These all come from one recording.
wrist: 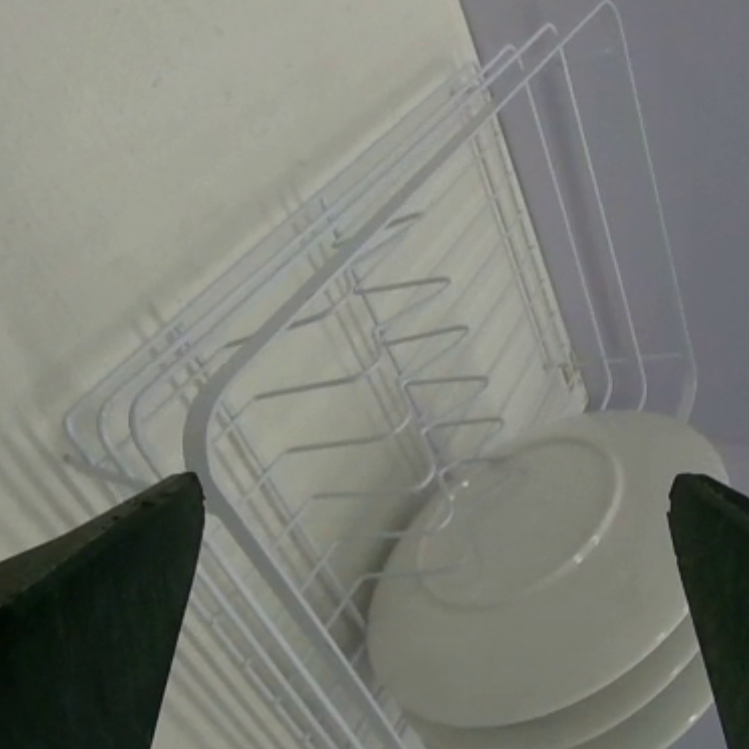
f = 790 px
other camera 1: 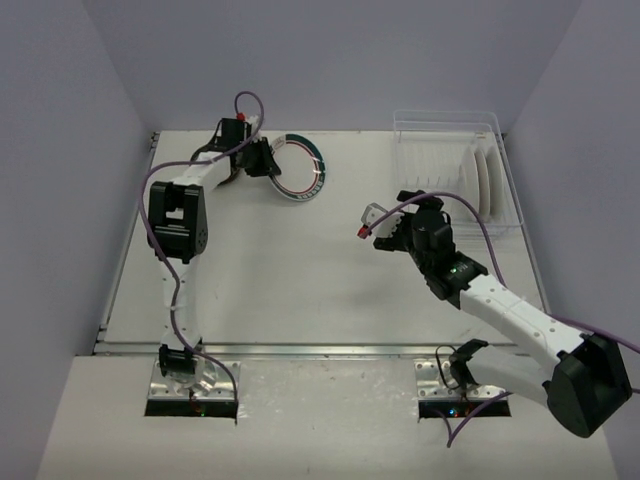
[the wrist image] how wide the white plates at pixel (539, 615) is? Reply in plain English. About 186 millimetres across.
